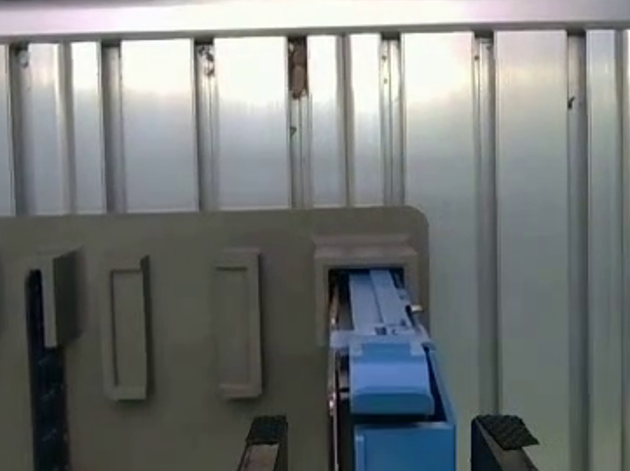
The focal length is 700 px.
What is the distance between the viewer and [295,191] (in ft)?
0.986

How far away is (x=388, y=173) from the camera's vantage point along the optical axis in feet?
0.974

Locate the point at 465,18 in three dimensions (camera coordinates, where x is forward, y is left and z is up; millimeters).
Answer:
(286, -64, 92)

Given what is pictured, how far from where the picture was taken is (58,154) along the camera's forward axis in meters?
0.300

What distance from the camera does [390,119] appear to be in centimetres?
29.6

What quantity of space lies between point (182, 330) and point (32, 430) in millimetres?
67

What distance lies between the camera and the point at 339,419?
0.149 m

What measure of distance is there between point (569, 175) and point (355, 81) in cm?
10.2

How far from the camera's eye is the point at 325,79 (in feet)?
0.959

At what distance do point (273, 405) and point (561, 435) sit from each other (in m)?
0.127

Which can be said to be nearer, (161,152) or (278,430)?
(278,430)

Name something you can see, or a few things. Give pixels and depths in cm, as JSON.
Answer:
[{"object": "disk", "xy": [398, 442], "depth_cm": 14.3}, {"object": "fixture", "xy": [187, 278], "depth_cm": 29.5}]

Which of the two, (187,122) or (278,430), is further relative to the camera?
(187,122)

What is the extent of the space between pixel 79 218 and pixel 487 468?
8.34 inches

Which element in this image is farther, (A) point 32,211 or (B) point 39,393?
(A) point 32,211

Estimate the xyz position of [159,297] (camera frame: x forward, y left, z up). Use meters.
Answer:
(0.296, 0.065, -0.025)

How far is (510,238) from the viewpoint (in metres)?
0.298

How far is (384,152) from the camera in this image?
0.974 ft
